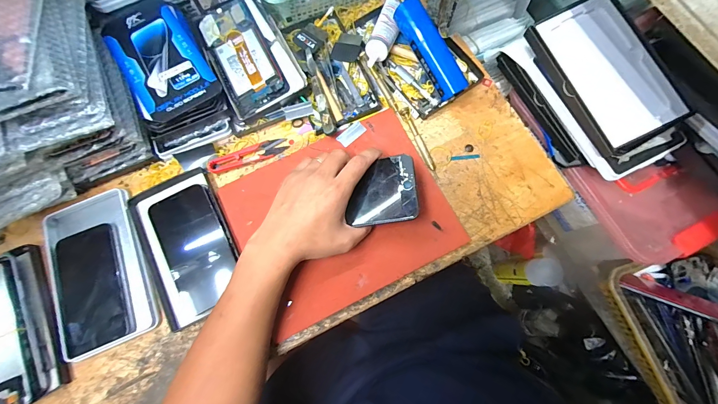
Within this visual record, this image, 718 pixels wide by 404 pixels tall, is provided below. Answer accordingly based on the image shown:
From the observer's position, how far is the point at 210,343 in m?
0.298

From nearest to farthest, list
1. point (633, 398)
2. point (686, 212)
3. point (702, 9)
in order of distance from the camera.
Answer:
point (702, 9) → point (686, 212) → point (633, 398)

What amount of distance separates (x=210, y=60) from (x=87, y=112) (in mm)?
160

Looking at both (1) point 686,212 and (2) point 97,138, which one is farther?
(1) point 686,212

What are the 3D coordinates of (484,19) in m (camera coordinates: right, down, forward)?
(0.229, -0.335, 0.584)

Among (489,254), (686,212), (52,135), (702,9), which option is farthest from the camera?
(489,254)

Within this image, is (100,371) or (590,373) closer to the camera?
(100,371)

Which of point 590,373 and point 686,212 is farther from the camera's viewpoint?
point 590,373

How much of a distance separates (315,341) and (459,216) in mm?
329

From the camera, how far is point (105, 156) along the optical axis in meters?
0.376

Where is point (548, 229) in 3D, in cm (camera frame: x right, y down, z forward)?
(33.2, 4.9, 55.8)

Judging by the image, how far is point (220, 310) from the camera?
0.313m

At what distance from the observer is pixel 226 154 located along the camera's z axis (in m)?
0.423

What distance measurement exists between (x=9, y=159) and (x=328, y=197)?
30.8 cm

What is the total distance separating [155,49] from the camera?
0.394 m

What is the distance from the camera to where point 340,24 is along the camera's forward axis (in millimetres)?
467

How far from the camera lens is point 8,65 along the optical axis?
279 millimetres

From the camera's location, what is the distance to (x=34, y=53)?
0.958 ft

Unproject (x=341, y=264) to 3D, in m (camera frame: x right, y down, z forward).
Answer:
(-0.021, 0.074, 0.375)

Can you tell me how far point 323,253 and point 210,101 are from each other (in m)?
0.240

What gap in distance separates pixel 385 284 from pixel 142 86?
37.5cm

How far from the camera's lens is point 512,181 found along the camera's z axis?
0.405 meters

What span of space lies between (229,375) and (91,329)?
17.8cm
